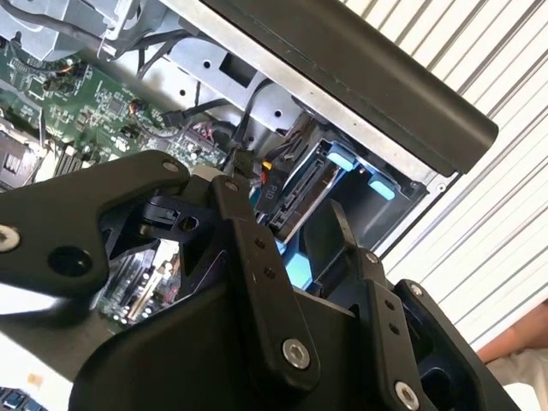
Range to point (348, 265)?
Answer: 126 mm.
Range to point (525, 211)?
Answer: 361 mm.
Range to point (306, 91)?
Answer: 176 mm.
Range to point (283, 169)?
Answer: 231 mm.
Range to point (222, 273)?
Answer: 93 mm.
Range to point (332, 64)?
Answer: 169 mm.
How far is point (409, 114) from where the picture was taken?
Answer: 174 mm.
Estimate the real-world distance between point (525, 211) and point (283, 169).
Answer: 296 mm.
